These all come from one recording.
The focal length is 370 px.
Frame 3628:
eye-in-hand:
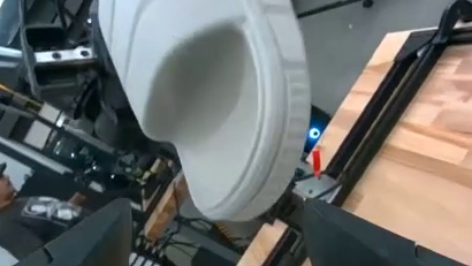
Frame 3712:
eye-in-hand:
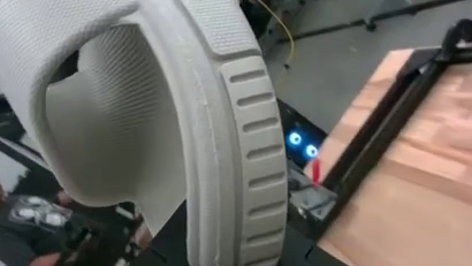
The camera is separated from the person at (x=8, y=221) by 186 cm.
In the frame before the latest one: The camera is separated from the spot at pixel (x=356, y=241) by 8 cm.
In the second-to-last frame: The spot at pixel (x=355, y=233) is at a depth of 8 cm.
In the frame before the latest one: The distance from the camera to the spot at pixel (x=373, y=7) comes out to 290 cm.
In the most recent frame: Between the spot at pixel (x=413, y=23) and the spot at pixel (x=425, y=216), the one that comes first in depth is the spot at pixel (x=425, y=216).
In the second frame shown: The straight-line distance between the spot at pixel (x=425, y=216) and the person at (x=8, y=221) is 202 cm.
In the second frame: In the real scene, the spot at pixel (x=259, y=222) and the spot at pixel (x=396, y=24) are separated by 299 cm, point to point.
